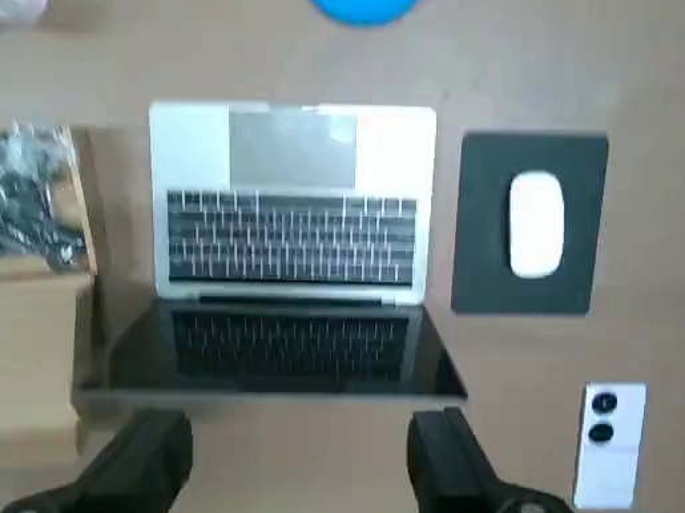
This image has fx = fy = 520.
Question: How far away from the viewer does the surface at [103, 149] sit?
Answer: 55.4 centimeters

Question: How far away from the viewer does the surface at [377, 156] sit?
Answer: 56.0 centimeters

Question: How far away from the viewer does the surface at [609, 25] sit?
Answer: 54.6 centimeters

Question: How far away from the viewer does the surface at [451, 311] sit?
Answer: 60.1 centimeters

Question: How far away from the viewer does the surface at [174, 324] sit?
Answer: 51.5 centimeters

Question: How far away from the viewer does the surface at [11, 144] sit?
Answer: 48.4 centimeters

